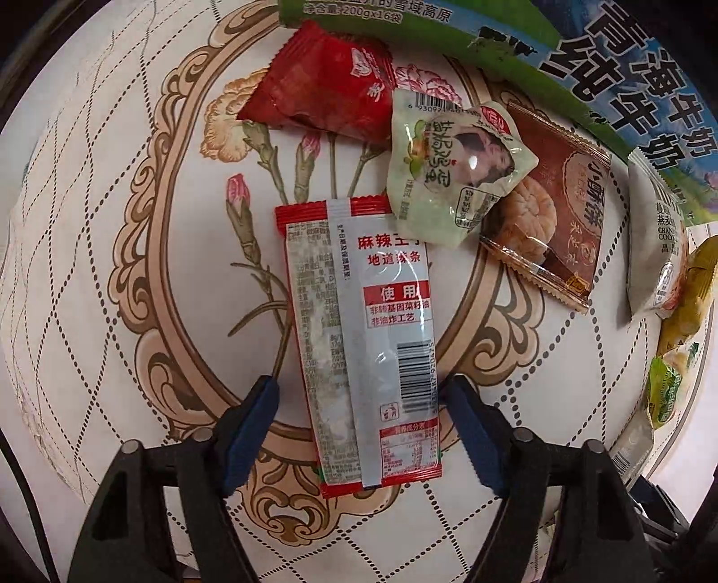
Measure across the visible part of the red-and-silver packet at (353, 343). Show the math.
Real size ~ 4.9 cm
Edge pixels: (299, 352), (433, 330)
Size in pixels = sqrt((433 - 299)**2 + (352 - 330)**2) = 136 px
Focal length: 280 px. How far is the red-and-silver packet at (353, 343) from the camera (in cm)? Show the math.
Depth = focal length * real size / size in pixels = 280 * 4.9 / 136 = 10.1 cm
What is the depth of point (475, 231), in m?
0.100
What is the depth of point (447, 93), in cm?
9.4
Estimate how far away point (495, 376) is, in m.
0.102
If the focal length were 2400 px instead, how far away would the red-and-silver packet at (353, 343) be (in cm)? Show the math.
Depth = focal length * real size / size in pixels = 2400 * 4.9 / 136 = 86.5 cm
